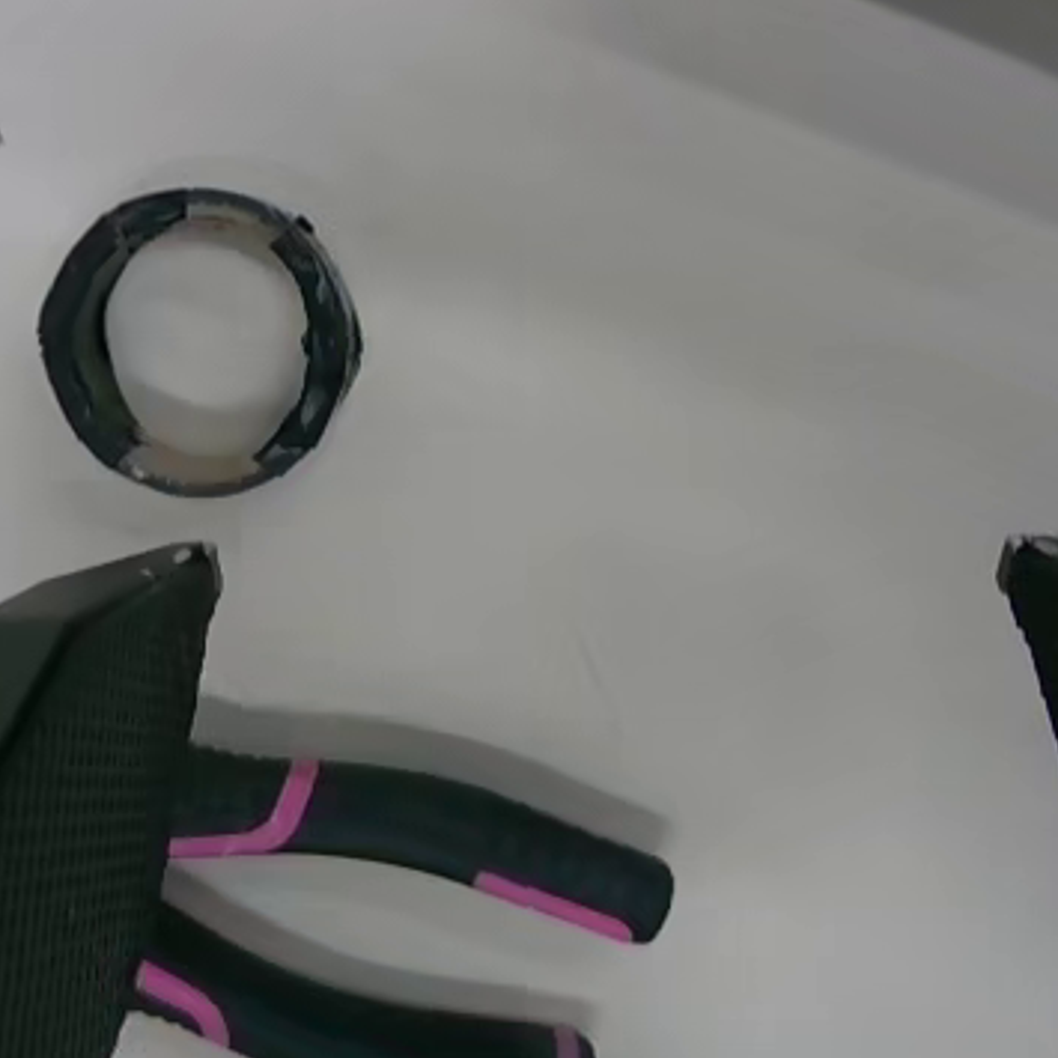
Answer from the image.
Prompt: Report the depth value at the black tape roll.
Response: The camera is 16.8 centimeters from the black tape roll.

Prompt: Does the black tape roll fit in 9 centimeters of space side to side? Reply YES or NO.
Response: YES

